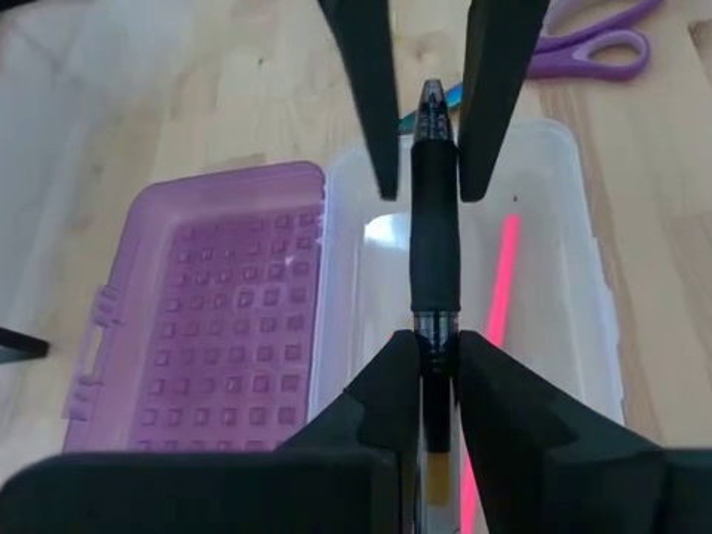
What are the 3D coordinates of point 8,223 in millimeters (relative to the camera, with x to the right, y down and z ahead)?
(-272, -34, 398)

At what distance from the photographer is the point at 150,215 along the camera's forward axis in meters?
0.32

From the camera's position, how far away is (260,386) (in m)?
0.27

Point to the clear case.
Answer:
(568, 297)

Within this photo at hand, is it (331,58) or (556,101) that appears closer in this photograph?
(556,101)

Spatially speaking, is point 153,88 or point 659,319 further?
point 153,88

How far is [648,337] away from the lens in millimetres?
215

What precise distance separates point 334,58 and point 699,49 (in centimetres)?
23.9

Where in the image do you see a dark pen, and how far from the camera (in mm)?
(433, 223), 100 mm

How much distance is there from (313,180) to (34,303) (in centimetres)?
22.2

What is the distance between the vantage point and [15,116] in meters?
0.46

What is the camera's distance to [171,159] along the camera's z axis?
1.211ft

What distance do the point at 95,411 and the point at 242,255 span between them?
117mm

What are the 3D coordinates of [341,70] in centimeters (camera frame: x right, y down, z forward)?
(-1.0, -14.3, 35.3)

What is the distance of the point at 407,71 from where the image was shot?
33.3cm

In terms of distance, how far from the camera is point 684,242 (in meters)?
0.23

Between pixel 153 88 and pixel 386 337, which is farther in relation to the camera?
pixel 153 88

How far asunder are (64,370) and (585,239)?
317 millimetres

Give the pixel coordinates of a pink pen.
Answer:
[500,289]

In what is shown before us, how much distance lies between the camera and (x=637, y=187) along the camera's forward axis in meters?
0.25
